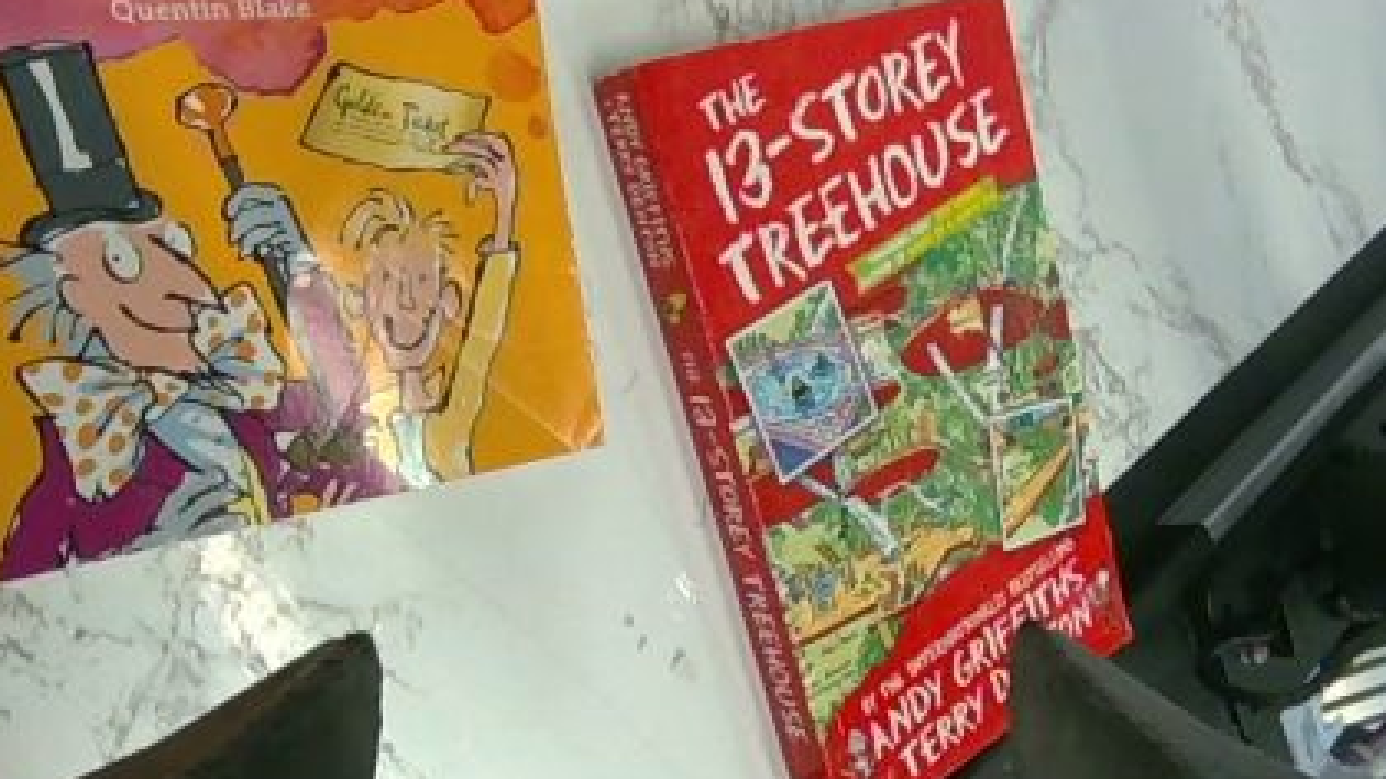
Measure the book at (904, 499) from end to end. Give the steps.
True size ≈ 19.6 cm
Edge pixels: (796, 32), (964, 759)
Size in pixels = √((964 − 796)² + (759 − 32)²) = 746 px
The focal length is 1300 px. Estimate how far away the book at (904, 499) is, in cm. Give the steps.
Depth = focal length × true size / size in pixels = 1300 × 19.6 / 746 = 34.2 cm
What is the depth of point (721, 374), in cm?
30.1
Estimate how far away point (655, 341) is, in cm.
30.9
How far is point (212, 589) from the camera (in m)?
0.245
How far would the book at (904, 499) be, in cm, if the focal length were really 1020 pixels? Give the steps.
Depth = focal length × true size / size in pixels = 1020 × 19.6 / 746 = 26.8 cm
